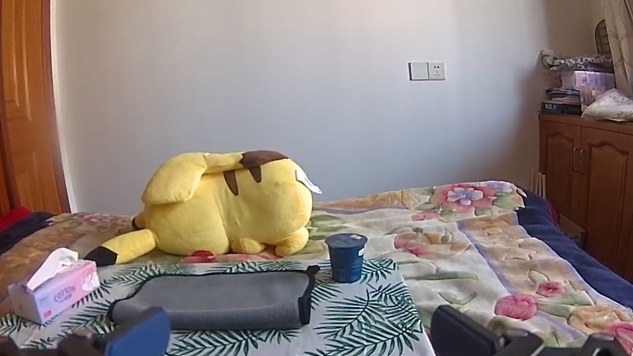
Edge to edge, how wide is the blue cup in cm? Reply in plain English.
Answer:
5.3cm, roughly.
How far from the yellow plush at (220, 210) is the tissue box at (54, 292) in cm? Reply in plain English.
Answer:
39.0cm
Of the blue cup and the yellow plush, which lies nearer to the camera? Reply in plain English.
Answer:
The blue cup, I think.
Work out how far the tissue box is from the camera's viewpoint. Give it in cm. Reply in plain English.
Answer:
That's 53.8cm.
